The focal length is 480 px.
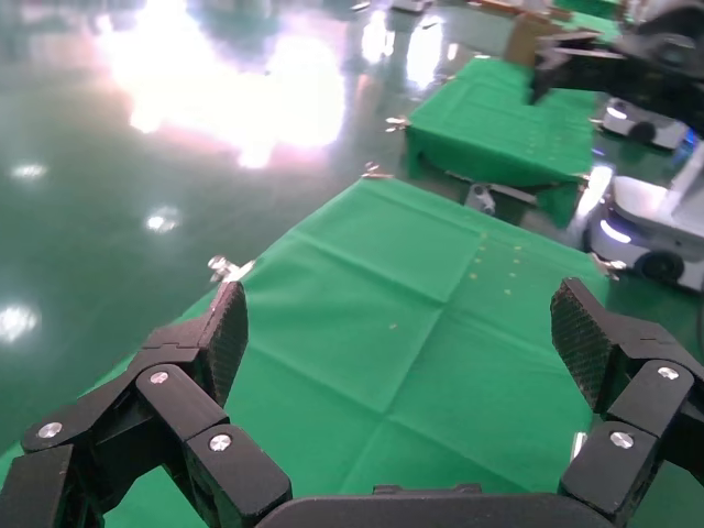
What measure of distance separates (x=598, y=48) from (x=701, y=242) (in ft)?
6.65

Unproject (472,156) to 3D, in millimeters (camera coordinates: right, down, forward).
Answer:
(377, -335, 1486)

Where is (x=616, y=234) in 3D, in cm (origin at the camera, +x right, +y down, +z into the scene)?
(115.2, -12.7, 203.6)

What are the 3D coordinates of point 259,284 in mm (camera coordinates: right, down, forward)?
(-149, 33, 776)

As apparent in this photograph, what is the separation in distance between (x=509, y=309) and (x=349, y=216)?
1.191 feet

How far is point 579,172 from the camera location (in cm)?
143.4

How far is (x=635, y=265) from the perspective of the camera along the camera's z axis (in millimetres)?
2039

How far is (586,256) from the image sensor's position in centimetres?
102.6

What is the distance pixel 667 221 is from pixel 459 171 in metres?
1.06

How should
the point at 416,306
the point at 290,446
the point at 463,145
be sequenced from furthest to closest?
the point at 463,145 > the point at 416,306 > the point at 290,446

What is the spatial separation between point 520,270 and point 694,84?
66.4cm

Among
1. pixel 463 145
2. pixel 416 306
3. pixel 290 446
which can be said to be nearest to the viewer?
pixel 290 446

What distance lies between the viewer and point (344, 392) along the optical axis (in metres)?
0.65

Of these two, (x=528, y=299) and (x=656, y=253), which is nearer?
(x=528, y=299)

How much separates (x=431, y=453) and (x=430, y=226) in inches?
20.43

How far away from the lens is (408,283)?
0.85 metres

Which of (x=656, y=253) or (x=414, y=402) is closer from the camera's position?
(x=414, y=402)

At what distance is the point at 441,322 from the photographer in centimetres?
78.4

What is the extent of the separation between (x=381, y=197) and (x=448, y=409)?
0.54 metres

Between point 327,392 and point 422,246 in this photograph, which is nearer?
point 327,392

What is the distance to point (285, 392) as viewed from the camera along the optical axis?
2.058 ft

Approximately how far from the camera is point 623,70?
0.32 meters

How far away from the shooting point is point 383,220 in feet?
3.24
